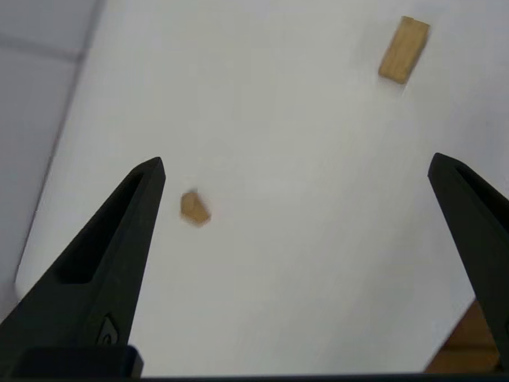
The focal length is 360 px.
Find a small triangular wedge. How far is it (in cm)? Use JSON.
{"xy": [195, 207], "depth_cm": 49.2}
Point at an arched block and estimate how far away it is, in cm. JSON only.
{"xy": [404, 50], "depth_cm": 36.4}
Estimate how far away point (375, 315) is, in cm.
44.9
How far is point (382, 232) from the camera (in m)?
0.43
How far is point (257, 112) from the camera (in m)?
0.45
